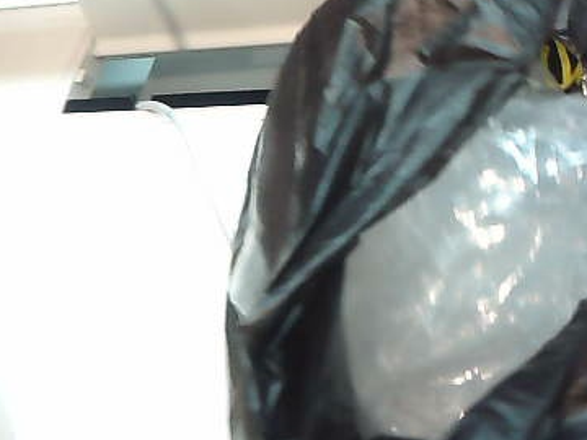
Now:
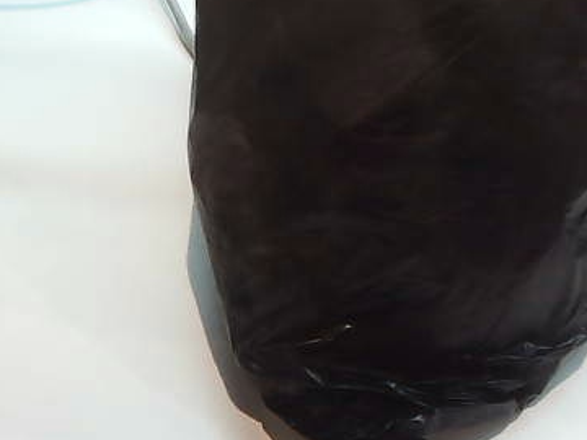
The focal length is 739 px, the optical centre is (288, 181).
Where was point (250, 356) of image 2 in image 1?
out of view
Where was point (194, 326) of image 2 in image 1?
out of view
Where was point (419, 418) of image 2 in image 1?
out of view
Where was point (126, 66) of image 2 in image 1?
[179, 304]
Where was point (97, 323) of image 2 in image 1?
out of view
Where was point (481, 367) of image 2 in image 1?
out of view
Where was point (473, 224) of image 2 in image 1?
out of view
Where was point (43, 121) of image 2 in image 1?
[117, 422]
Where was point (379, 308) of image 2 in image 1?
out of view
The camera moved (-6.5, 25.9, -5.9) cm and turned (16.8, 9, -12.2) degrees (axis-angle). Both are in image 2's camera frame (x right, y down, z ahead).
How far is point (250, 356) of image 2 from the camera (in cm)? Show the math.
Match in image 1: out of view, so can't triangulate
Depth by eye ≈ 23.5 cm
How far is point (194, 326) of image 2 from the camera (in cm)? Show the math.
Match in image 1: out of view, so can't triangulate
Depth by eye ≈ 28.7 cm
